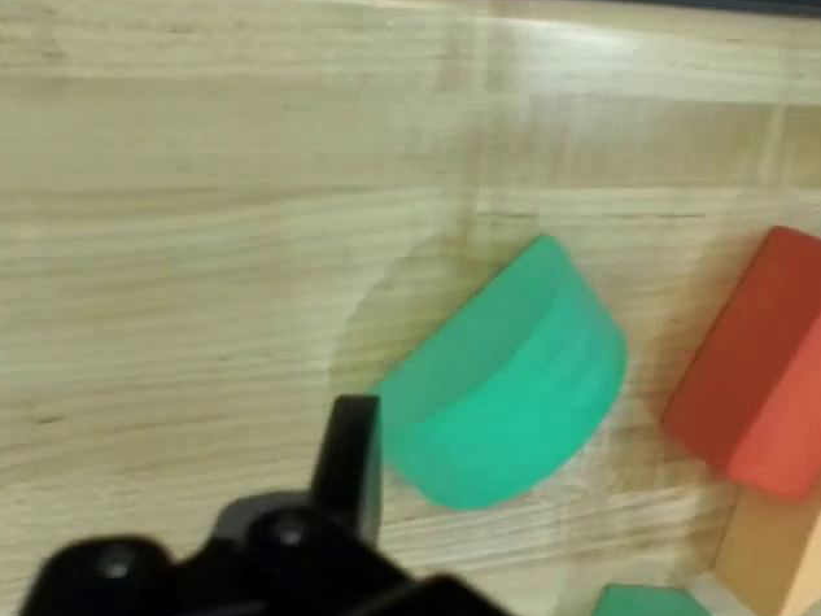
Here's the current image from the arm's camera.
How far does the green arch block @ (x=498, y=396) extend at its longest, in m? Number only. 0.074
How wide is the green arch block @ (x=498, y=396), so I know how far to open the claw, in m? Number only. 0.052
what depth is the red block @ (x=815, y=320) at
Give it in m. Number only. 0.283
